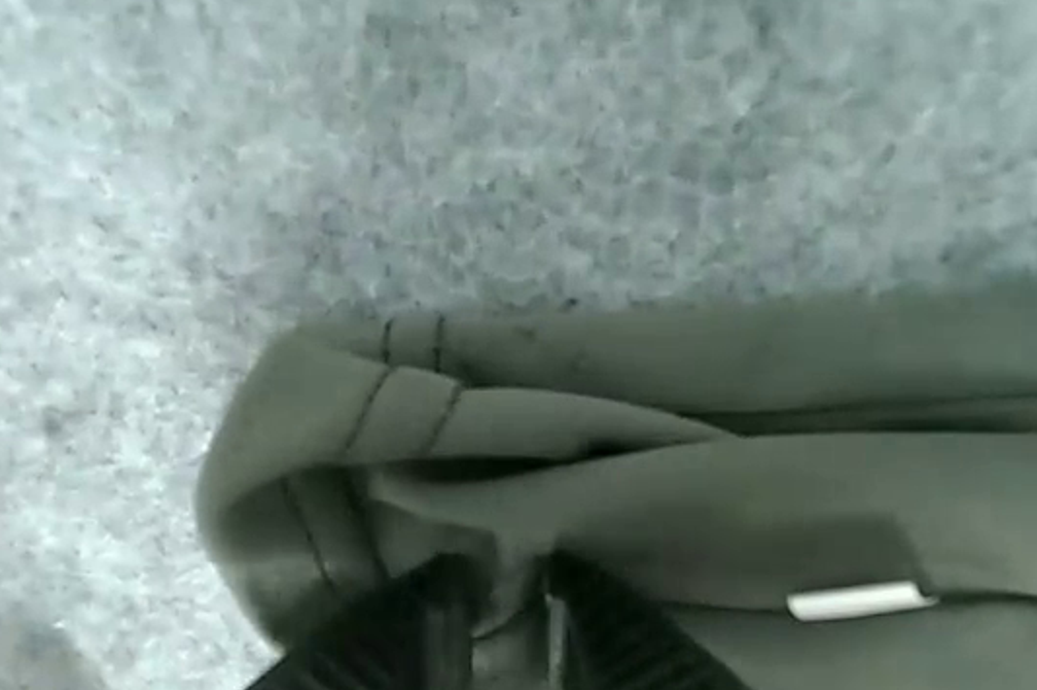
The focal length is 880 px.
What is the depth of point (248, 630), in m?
0.141
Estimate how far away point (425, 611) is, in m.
0.118
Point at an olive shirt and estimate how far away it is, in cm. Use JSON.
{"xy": [718, 498], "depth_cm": 11.8}
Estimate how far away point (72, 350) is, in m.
0.124
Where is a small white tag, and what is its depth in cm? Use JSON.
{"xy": [858, 601], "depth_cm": 12.6}
